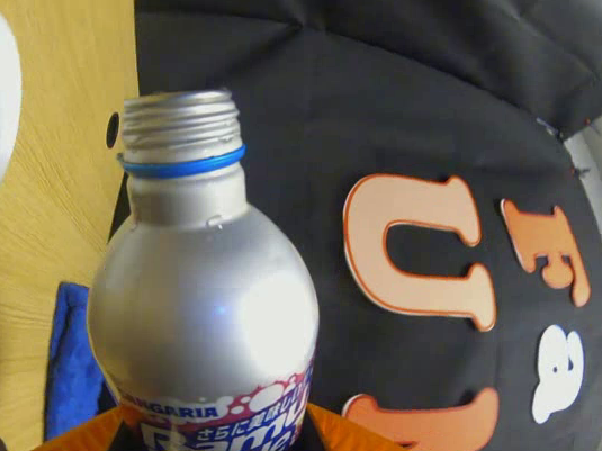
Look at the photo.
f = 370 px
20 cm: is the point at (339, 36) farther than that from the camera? Yes.
